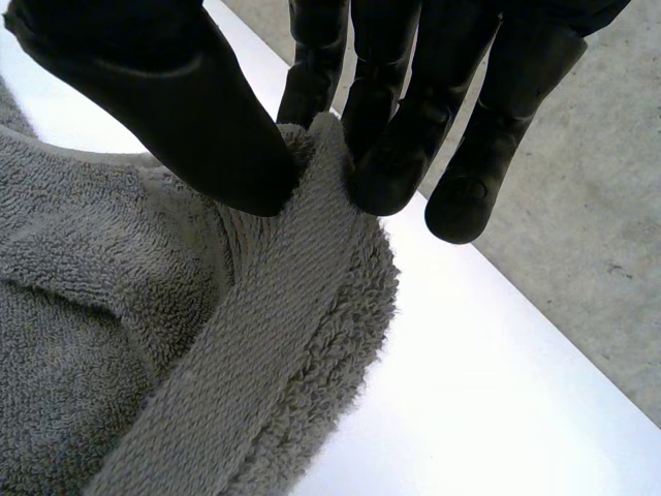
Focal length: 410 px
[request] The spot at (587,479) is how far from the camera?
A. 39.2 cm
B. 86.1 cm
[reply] A
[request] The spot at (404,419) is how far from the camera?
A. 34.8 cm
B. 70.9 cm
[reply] A
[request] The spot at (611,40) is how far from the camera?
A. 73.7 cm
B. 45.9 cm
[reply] B
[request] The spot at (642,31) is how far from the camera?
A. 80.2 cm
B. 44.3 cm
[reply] B
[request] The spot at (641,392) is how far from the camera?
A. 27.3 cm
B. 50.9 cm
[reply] B
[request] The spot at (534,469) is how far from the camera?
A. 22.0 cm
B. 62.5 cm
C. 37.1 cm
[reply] C
